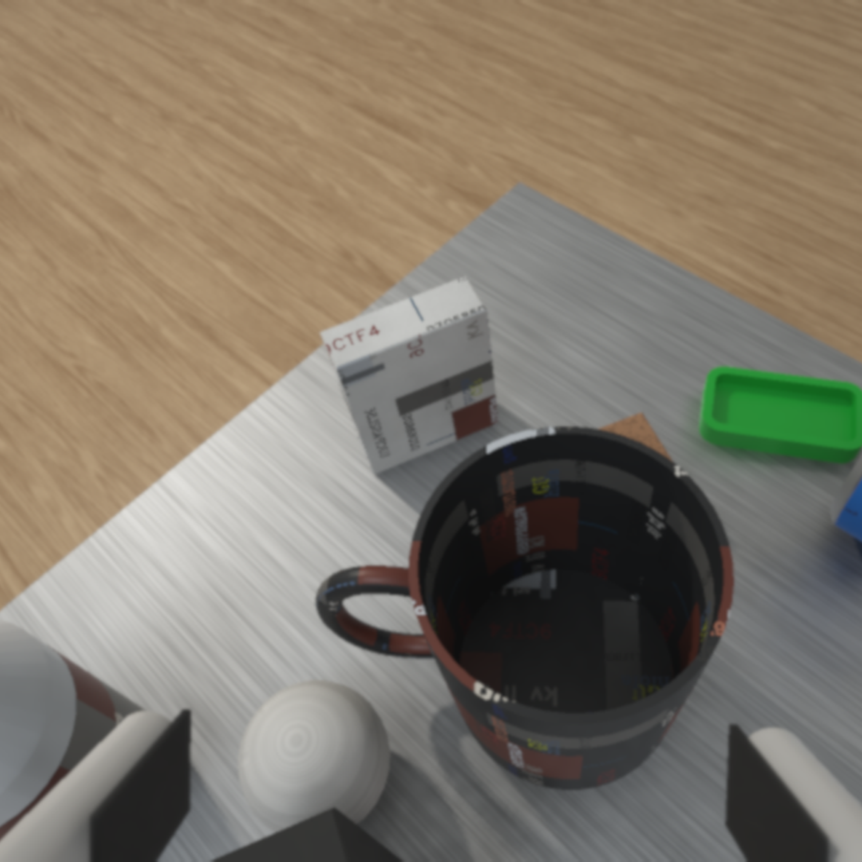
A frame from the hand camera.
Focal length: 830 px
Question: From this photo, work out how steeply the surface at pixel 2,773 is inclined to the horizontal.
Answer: ~59 degrees

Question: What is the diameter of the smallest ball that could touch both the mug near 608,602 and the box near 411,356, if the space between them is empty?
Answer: ~3.1 inches

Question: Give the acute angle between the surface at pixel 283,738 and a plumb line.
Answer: ~80 degrees

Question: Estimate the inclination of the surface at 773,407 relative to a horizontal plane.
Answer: ~0 degrees

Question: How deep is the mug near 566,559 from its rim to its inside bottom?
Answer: ~4.2 inches

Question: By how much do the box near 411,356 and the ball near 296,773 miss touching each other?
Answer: ~4.4 inches

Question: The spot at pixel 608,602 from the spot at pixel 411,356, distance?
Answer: ~5.4 inches

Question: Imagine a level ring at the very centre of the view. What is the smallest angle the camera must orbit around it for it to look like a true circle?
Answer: ~34 degrees

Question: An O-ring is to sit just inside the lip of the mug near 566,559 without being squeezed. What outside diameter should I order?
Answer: ~3.7 inches

